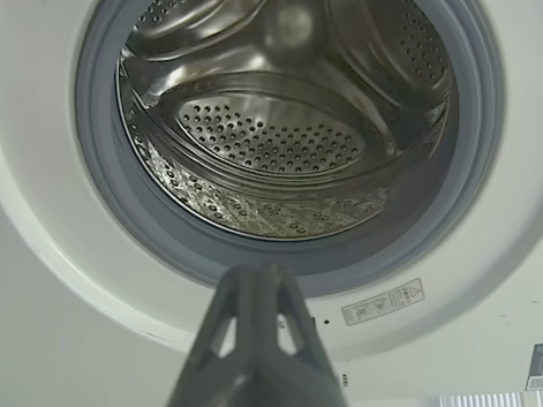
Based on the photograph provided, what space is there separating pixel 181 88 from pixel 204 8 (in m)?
0.124

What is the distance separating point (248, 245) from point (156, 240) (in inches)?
3.64

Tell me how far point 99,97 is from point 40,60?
5.1 cm

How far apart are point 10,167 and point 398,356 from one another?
0.406 m

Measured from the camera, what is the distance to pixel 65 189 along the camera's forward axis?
51.0 centimetres

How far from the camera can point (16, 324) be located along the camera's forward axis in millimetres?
574

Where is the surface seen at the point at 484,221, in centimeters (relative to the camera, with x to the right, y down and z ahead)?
(18.8, 1.7, 49.8)

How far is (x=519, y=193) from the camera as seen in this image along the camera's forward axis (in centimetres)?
48.1

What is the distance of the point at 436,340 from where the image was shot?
0.549 m

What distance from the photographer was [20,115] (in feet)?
1.566

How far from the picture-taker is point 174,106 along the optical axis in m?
0.871

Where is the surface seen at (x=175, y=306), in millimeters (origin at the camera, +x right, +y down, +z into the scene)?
(-98, 104, 569)

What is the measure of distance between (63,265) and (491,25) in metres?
0.425

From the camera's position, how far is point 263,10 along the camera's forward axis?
79.3cm

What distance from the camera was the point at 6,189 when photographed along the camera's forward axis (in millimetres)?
499

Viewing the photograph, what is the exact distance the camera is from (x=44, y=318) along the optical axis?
566mm

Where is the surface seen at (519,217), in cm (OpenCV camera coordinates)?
(21.6, 1.2, 49.1)
